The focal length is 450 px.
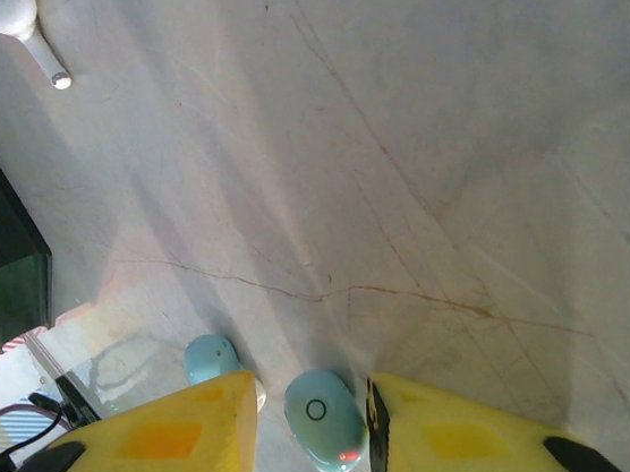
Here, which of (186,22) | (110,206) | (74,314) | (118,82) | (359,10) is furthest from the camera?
(74,314)

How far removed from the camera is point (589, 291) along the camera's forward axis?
0.182 feet

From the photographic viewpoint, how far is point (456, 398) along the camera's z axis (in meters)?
0.077

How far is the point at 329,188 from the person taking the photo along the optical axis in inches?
3.12

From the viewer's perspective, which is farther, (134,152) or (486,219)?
(134,152)

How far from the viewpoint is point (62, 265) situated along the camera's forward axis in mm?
260

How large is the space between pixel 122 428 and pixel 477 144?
6.6 cm

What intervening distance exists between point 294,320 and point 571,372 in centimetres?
5.9

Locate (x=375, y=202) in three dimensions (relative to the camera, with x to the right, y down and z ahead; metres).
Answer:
(0.010, -0.006, 0.073)

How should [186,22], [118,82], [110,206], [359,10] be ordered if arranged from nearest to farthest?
[359,10]
[186,22]
[118,82]
[110,206]

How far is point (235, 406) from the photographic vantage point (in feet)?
0.242

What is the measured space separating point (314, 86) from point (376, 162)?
0.053 feet

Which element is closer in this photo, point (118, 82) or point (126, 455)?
point (126, 455)

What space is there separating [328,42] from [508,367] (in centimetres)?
5.6

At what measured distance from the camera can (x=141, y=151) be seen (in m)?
0.125

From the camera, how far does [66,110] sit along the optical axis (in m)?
0.152

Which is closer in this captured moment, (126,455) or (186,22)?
(126,455)

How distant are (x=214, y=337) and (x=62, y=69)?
0.096 m

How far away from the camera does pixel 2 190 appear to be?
0.266m

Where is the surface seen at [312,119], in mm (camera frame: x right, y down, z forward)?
(0, -20, 75)

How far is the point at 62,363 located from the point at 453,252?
0.493 m

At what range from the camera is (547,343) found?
6.2 cm

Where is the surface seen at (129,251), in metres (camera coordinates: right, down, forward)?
(-0.070, 0.006, 0.166)
